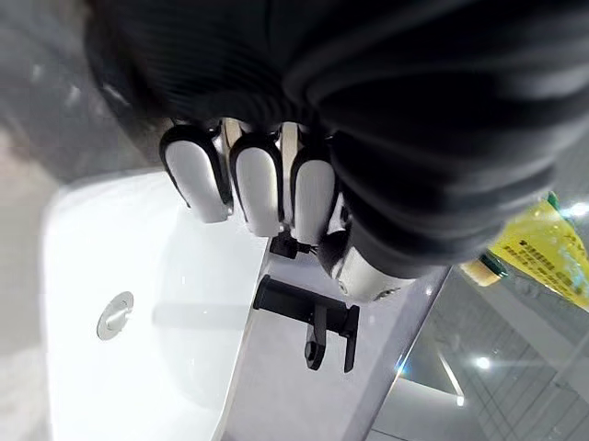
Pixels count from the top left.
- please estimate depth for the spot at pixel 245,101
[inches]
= 3.3
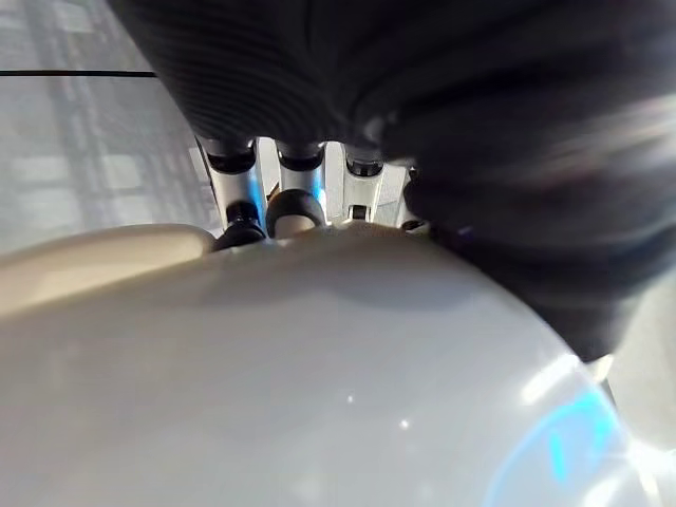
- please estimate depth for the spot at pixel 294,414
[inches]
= 1.7
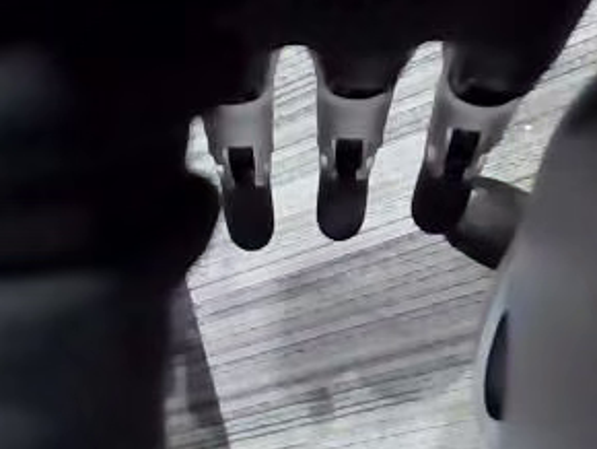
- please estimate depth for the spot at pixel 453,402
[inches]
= 22.4
